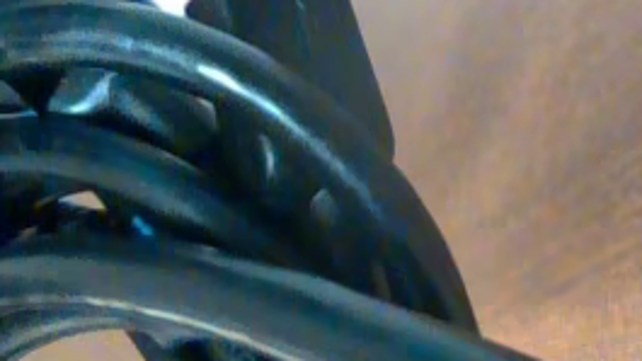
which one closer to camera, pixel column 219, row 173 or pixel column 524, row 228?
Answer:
pixel column 219, row 173
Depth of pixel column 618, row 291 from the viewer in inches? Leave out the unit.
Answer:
10.0
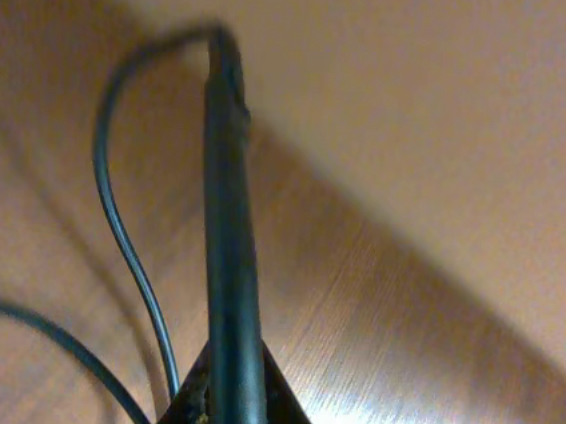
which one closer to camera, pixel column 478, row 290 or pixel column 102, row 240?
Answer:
pixel column 102, row 240
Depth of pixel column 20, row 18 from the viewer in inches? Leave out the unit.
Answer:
10.7
